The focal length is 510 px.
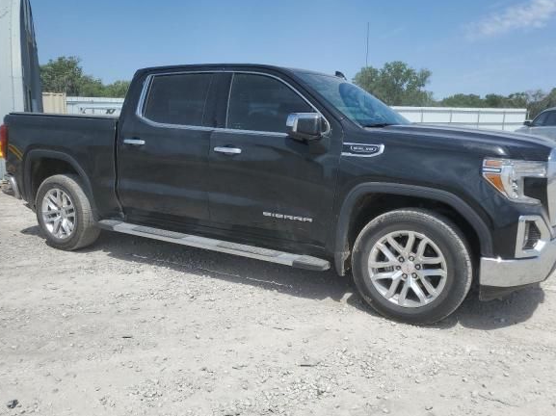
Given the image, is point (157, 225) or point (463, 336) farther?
point (157, 225)

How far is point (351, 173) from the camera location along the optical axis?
397 cm

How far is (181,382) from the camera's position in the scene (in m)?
3.07

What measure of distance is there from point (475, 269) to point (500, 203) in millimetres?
593

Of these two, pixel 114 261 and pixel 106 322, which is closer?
pixel 106 322

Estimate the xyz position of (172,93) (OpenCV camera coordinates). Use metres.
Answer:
(-1.02, -1.11, 5.00)

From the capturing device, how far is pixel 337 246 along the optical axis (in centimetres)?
411

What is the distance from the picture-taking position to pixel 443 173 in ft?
11.9

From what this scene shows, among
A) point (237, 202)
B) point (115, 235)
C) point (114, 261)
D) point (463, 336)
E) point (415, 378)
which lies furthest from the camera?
point (115, 235)

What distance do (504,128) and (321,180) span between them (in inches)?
1235

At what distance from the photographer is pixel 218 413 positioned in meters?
2.78

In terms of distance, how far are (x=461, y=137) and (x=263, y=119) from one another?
1625 mm

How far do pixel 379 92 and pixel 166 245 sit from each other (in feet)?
187

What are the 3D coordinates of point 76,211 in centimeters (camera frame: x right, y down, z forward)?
(-216, 4, 553)

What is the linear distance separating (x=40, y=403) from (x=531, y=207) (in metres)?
3.31

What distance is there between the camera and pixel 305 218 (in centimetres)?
421

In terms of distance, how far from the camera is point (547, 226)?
369cm

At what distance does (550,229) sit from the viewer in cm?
374

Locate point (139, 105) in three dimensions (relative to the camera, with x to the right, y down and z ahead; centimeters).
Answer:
(-139, -103, 515)

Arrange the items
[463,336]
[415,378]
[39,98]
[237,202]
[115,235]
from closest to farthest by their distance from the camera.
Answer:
[415,378] → [463,336] → [237,202] → [115,235] → [39,98]

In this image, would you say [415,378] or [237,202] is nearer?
[415,378]

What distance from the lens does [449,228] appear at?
12.1ft

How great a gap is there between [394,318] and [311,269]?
2.41 ft
